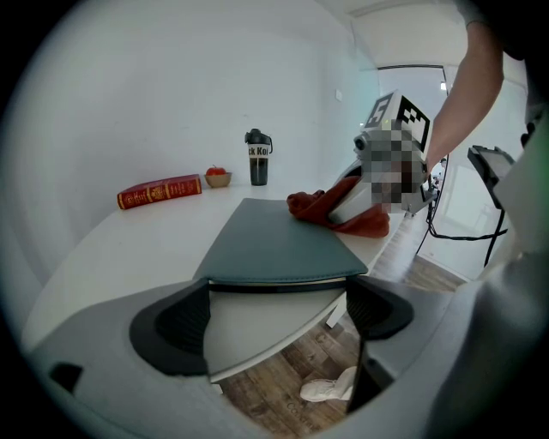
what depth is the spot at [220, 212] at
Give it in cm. Its depth is about 25.6cm.
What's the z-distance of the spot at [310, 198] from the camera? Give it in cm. Somewhere near 20.4cm.
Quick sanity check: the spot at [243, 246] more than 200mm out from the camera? no
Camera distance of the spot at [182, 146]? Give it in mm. The spot at [182, 146] sits about 426mm away.
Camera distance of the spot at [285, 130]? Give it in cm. Its depth is about 63.7cm.
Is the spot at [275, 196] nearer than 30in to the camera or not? yes
